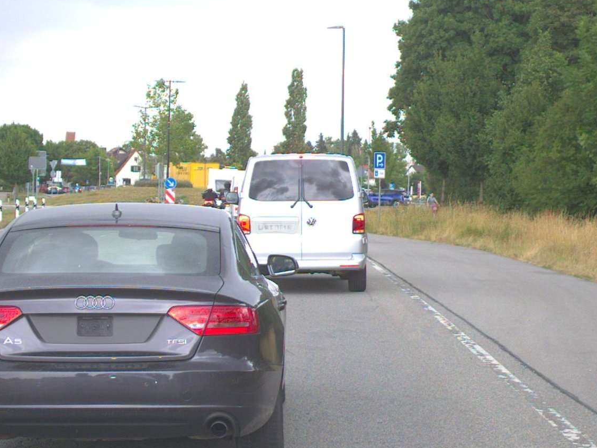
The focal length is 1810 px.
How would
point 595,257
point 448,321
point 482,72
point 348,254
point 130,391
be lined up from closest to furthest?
point 130,391 → point 448,321 → point 348,254 → point 595,257 → point 482,72

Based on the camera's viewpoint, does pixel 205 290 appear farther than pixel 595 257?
No

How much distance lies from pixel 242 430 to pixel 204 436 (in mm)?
180

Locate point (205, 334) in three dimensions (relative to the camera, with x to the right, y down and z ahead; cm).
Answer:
(-44, 52, 861)

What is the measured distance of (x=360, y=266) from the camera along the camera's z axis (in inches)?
981

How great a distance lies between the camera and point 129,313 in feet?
28.2

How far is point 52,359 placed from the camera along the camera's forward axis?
28.1 feet

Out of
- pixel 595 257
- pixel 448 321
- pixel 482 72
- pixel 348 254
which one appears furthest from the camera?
pixel 482 72

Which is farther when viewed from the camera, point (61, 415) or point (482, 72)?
point (482, 72)

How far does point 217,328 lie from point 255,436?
0.55 m

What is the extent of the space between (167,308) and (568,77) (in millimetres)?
59115

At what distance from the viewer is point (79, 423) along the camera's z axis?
8.51m

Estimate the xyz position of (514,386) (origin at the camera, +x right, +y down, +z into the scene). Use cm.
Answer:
(166, 124, 1388)

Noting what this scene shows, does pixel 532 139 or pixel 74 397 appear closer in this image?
pixel 74 397

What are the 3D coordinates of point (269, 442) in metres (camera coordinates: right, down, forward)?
(-0.14, 1.07, 8.99)

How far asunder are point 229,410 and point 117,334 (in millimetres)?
656

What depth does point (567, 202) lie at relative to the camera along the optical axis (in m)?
53.3

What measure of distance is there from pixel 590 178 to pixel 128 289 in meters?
45.4

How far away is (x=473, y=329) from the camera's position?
19344 millimetres

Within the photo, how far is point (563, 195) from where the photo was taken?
55.0 metres

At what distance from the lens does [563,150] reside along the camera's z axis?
54.3m

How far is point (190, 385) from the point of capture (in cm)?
850

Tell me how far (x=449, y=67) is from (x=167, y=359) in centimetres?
7185
